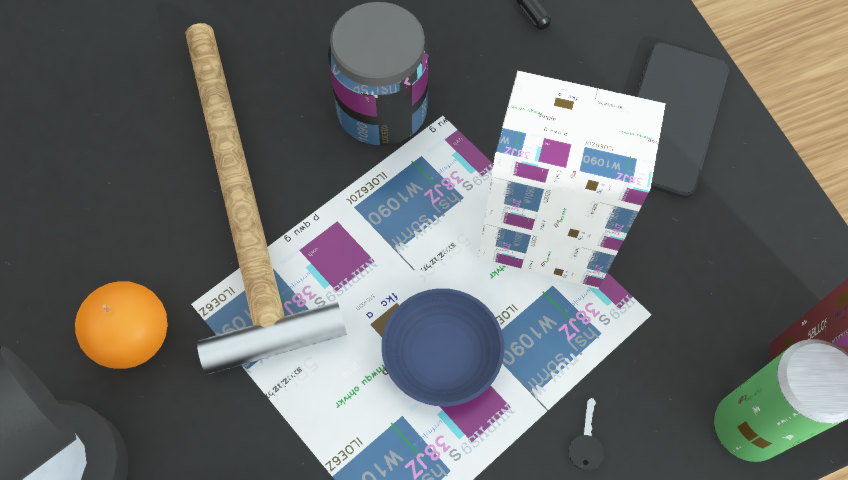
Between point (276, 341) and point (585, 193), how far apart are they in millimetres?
256

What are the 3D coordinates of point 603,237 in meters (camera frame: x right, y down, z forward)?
(0.128, -0.002, 0.612)

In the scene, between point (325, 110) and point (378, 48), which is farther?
point (325, 110)

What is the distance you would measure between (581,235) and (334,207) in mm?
217

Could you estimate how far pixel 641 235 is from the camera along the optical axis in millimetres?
715

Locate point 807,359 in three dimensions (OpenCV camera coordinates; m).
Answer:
(0.237, 0.074, 0.532)

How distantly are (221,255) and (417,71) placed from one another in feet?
0.718

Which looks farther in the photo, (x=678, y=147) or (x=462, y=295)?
(x=678, y=147)

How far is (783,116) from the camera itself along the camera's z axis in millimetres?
1537

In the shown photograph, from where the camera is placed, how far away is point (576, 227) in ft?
2.000

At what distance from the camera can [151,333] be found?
2.068 feet

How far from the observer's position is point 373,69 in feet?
2.167

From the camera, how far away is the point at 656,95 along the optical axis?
76.4 cm

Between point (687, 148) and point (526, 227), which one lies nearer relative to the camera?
point (526, 227)

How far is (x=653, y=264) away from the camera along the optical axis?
704 millimetres

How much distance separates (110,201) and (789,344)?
553 millimetres

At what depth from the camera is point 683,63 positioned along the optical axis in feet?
2.555
